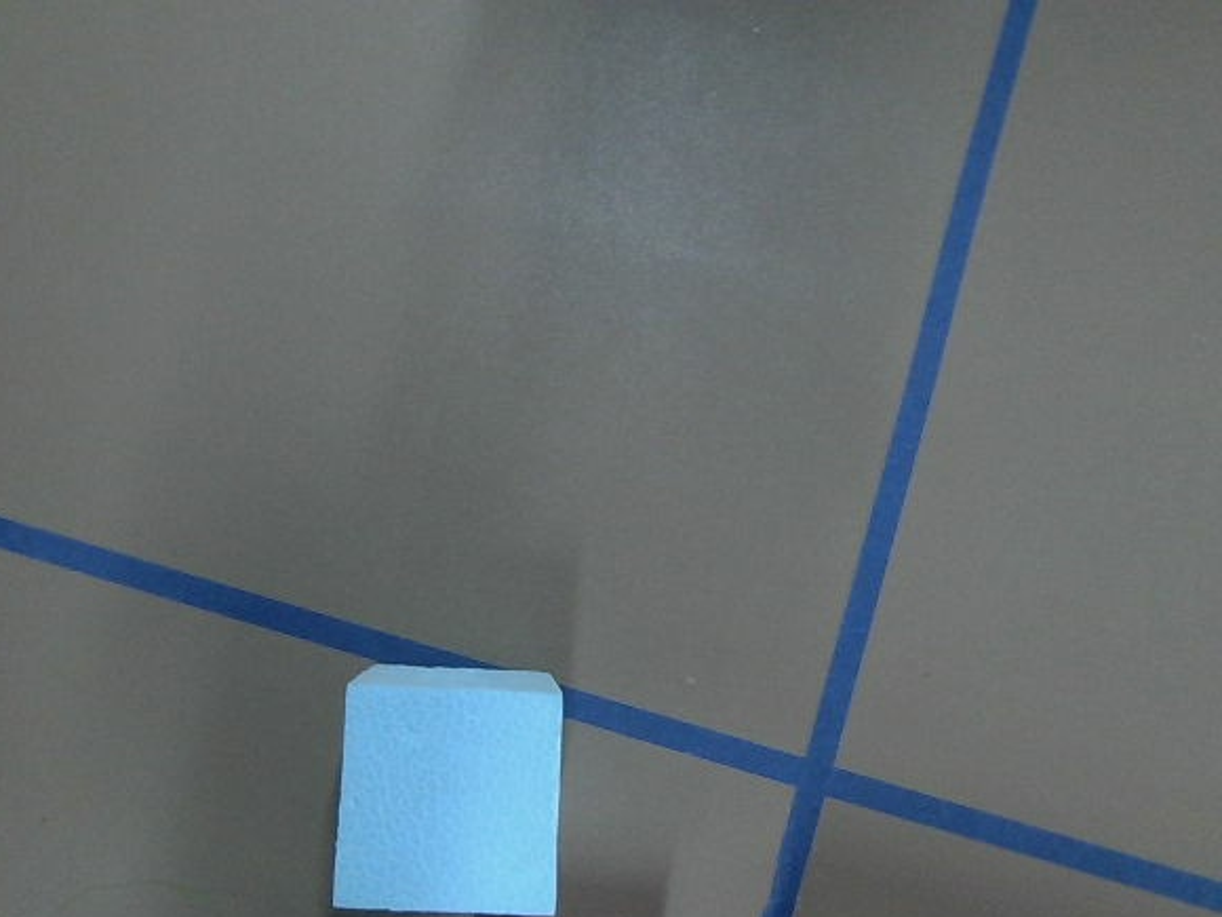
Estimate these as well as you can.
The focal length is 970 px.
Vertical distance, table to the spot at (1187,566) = 0 cm
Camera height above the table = 33 cm
